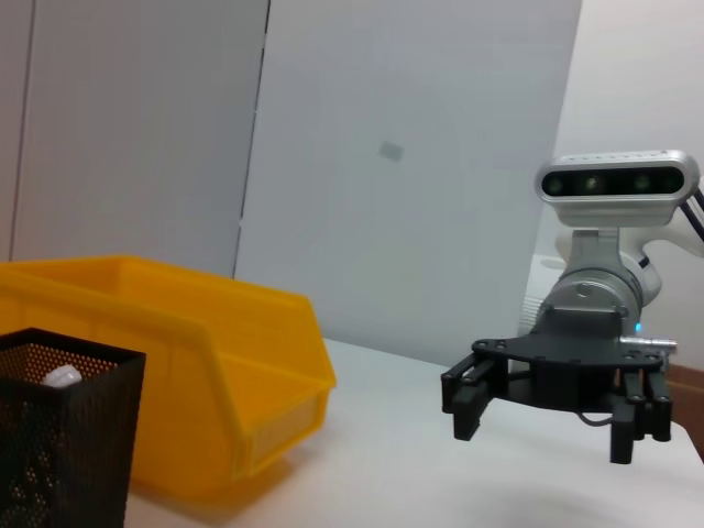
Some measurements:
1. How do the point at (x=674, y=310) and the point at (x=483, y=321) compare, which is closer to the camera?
Looks like the point at (x=483, y=321).
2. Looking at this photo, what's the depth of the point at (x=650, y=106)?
2458 mm.
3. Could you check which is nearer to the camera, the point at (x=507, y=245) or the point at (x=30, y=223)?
The point at (x=30, y=223) is in front.
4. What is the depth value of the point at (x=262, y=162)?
Maybe 937 mm.
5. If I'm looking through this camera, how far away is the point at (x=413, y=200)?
About 892 mm from the camera.
